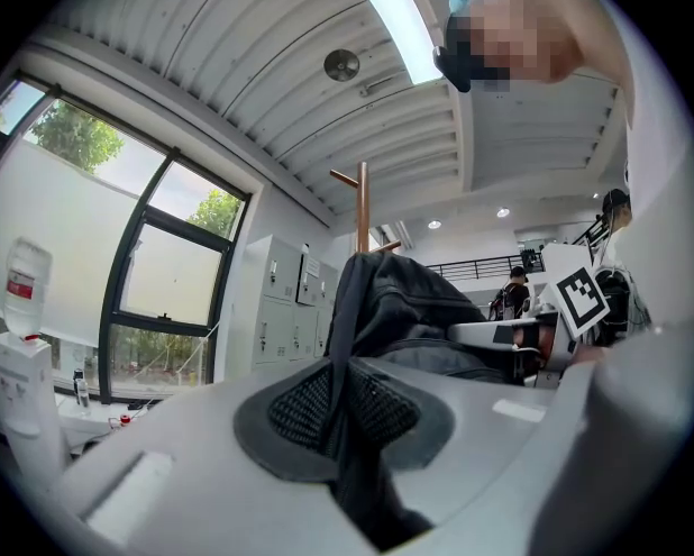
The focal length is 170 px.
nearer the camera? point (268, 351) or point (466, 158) Of point (466, 158) and point (268, 351), the one nearer the lens is point (268, 351).
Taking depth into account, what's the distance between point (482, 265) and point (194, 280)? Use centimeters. distance from point (482, 265) to point (194, 280) is roughly 885.1 cm
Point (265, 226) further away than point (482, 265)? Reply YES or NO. NO.
